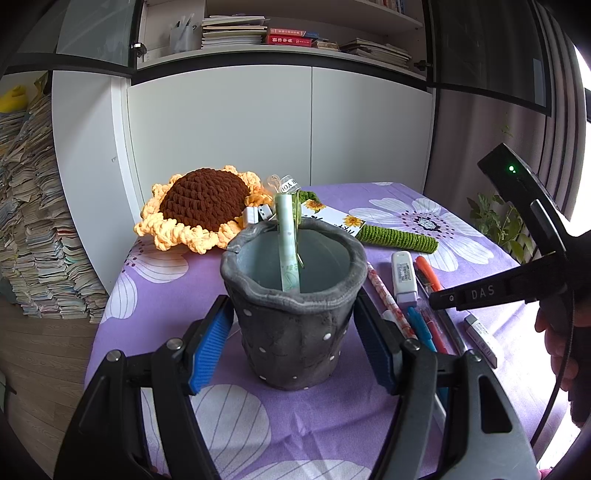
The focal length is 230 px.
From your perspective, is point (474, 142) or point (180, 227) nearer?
point (180, 227)

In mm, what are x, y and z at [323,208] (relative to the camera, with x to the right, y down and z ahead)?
(35, -44, 304)

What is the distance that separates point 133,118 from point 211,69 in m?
0.25

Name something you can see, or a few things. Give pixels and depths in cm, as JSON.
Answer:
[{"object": "purple floral tablecloth", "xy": [155, 295], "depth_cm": 20.7}]

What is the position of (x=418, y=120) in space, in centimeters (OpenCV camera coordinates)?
(46.7, -46.5, 68.6)

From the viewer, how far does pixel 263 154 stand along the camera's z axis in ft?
1.99

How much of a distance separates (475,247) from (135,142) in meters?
0.80

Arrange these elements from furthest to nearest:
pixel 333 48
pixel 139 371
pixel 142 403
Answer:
1. pixel 333 48
2. pixel 142 403
3. pixel 139 371

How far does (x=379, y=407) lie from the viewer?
0.388ft

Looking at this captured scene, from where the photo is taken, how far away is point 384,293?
0.677ft

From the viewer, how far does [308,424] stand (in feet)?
0.37

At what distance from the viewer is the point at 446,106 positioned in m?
0.66

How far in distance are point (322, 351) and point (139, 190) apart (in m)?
0.66

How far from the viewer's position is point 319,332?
9.4 centimetres

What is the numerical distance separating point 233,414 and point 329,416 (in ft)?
0.21

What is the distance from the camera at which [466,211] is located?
0.71m

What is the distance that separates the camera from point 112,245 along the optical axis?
515 mm

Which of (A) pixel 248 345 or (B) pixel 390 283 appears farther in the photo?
(B) pixel 390 283
